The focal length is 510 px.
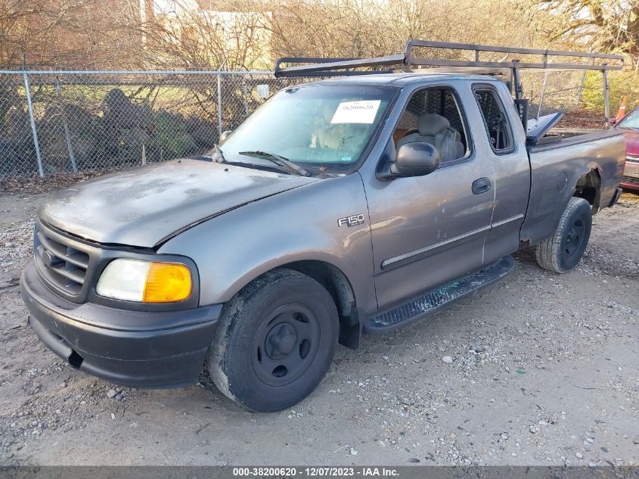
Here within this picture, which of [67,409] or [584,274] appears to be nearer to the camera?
[67,409]

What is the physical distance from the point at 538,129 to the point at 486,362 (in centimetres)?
235

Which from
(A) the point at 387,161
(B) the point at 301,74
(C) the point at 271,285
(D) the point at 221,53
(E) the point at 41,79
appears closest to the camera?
(C) the point at 271,285

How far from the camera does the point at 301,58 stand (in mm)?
4855

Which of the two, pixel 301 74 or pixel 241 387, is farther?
pixel 301 74

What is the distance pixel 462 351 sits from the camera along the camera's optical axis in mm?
3703

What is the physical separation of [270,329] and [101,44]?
9635mm

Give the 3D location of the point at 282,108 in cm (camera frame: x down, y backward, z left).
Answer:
(-102, -397, 29)

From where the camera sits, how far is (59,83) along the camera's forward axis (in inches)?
346

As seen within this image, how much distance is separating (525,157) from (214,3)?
9.35 metres

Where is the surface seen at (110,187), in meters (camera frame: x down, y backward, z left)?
(-0.32, -3.13, 1.29)

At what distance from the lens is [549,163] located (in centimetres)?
446

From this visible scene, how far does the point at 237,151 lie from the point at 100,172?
253 inches

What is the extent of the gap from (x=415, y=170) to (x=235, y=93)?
828 centimetres

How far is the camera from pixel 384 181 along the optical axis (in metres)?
3.17

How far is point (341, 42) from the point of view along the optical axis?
12.5 m

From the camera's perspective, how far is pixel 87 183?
334 centimetres

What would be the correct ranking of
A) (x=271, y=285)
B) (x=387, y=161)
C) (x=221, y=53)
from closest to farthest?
(x=271, y=285) < (x=387, y=161) < (x=221, y=53)

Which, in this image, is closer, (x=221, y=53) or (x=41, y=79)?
(x=41, y=79)

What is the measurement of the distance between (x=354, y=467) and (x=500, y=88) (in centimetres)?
322

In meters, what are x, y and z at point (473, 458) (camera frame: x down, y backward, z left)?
(1.14, -2.65, -0.80)

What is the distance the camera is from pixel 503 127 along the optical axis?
4223mm

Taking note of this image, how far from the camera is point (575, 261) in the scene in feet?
17.2
